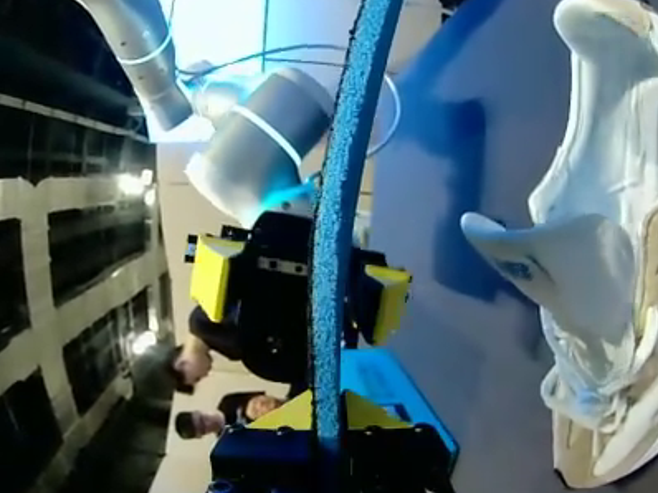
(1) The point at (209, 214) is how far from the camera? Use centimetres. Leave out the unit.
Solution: 223.9
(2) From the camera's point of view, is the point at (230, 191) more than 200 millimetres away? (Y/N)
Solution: Y
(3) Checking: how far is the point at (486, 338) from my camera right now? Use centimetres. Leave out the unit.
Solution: 37.1
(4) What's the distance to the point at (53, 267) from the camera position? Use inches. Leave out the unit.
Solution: 137.1
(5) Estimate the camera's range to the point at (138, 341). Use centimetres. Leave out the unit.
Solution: 555.1
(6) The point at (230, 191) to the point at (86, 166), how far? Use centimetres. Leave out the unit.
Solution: 507.5
